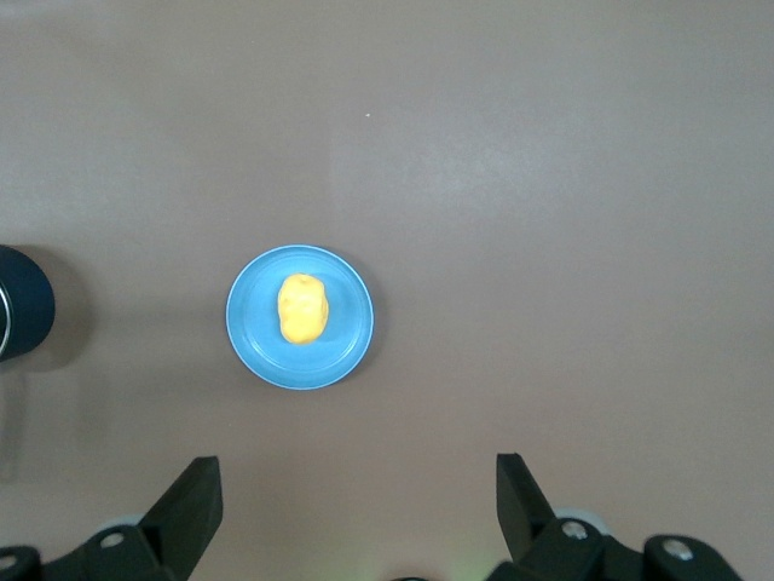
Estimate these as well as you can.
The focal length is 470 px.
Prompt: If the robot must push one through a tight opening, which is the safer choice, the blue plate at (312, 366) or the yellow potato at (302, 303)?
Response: the yellow potato

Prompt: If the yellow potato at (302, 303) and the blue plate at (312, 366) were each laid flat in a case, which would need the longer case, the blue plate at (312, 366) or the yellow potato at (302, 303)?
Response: the blue plate

